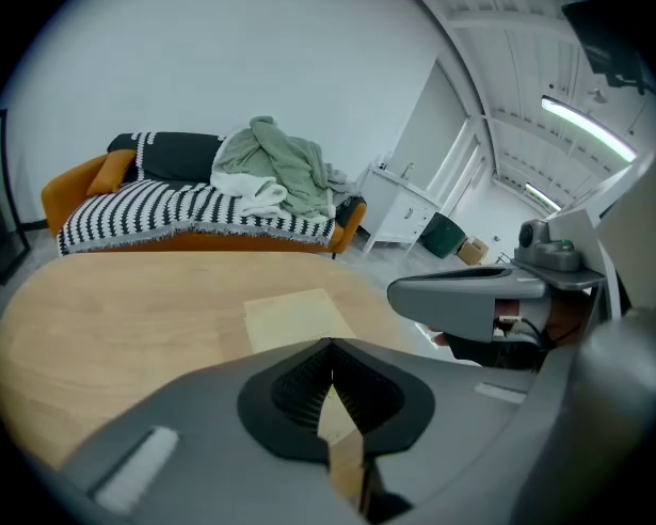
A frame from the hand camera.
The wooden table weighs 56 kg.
Seen from the camera, which is farther off, pixel x=306, y=320 or pixel x=386, y=187? Answer in a sentence.
The farther one is pixel x=386, y=187.
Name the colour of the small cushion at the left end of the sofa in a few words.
Orange or tan
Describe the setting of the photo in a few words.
Indoor room with white walls
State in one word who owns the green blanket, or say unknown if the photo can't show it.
Unknown
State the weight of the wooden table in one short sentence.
The wooden table weighs 56 kg.
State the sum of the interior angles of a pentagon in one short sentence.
The interior angles of a pentagon add up to 540 degrees.
